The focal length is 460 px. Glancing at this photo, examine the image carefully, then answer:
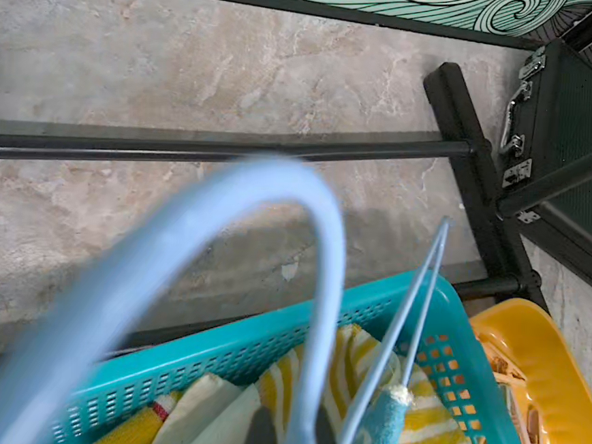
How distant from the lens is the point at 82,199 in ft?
1.291

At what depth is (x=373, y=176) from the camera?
1.726ft

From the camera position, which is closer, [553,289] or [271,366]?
[271,366]

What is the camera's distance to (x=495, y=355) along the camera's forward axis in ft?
1.651

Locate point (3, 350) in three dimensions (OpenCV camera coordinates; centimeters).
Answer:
(-21.4, 8.6, 34.4)

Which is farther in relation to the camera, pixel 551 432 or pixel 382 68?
pixel 382 68

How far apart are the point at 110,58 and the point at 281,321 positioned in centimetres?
30.2

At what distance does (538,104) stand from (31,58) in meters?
0.598

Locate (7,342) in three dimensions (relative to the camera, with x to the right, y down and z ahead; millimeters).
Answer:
(-213, 81, 347)

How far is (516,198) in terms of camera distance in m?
0.518

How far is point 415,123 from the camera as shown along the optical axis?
0.577 m

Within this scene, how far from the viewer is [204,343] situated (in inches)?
11.88

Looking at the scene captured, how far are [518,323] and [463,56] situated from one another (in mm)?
365

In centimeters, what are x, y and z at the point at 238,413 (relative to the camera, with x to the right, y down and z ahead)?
(-3.9, 11.9, 32.7)

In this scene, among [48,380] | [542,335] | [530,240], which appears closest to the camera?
[48,380]

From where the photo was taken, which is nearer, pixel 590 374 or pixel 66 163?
pixel 66 163

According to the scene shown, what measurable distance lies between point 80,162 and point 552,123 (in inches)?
21.68

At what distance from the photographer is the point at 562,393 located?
19.04 inches

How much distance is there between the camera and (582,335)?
1.888 ft

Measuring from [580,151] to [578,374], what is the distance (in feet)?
0.859

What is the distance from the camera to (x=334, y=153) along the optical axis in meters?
0.489

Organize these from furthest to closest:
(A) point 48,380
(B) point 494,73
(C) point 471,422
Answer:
(B) point 494,73
(C) point 471,422
(A) point 48,380

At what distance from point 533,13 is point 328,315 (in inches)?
31.99
